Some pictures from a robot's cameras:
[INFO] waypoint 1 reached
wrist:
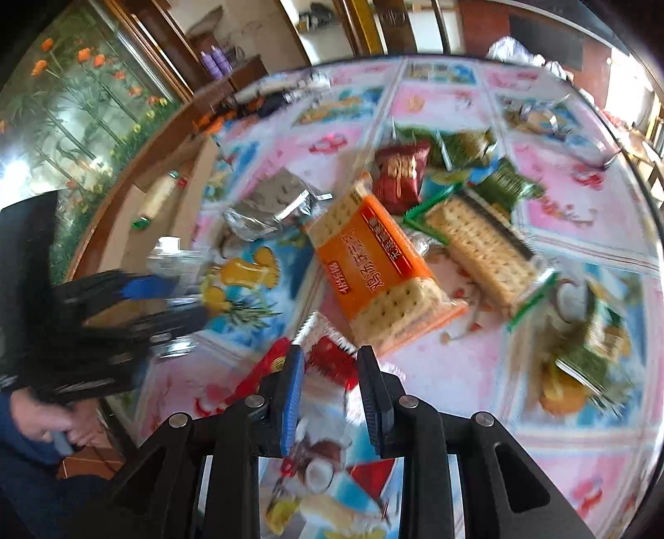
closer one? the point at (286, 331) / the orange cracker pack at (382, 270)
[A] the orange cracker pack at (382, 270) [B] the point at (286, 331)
A
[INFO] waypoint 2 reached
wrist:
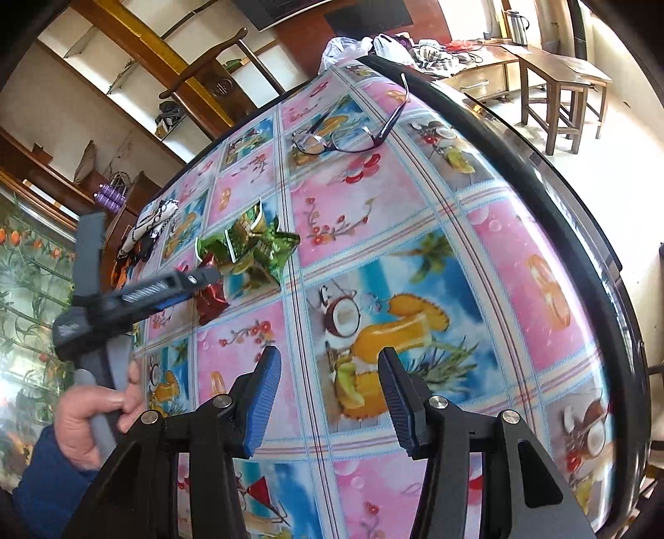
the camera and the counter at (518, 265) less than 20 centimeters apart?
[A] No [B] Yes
B
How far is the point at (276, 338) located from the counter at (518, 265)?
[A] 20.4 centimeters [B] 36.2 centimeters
A
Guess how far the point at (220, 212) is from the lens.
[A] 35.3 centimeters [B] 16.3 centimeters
A
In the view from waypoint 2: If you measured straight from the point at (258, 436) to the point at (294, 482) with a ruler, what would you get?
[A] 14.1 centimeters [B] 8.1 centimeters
A
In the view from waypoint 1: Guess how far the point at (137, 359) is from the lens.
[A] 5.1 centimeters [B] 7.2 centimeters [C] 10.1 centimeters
C
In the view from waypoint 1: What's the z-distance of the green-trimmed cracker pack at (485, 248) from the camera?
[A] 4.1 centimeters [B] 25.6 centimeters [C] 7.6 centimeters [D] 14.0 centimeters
D
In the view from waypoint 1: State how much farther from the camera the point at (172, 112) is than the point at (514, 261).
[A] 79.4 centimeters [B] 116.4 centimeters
A
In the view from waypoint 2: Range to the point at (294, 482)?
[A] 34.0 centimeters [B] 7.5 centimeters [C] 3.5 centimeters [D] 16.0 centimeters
D
